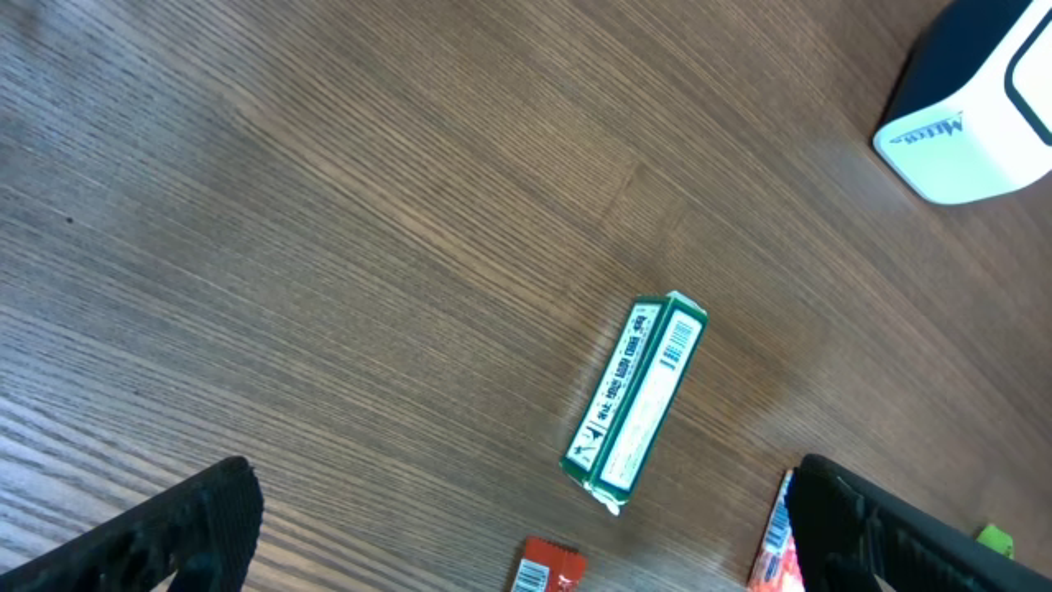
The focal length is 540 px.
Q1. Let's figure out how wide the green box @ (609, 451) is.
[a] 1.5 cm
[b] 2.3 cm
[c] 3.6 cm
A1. [c]

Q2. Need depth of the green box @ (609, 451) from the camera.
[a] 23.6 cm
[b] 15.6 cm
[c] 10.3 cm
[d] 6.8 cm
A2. [a]

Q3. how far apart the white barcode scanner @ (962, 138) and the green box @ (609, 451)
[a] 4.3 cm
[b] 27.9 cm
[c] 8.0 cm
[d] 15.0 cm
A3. [b]

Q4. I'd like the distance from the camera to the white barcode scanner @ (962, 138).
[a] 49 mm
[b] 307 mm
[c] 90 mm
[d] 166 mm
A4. [b]

